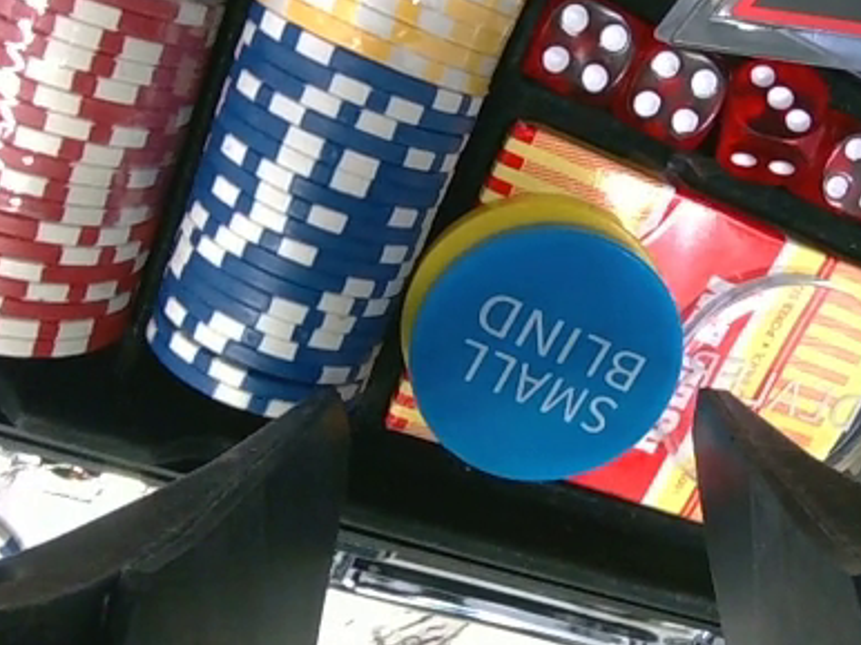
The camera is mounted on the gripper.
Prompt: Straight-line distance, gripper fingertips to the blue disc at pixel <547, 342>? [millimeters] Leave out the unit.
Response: 15

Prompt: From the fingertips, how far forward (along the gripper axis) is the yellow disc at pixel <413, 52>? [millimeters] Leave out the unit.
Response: 29

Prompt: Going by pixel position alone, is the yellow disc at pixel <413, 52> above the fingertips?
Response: yes

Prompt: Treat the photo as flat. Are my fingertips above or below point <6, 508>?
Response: above

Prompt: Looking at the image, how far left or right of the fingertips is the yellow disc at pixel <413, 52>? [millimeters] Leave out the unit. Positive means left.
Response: +15

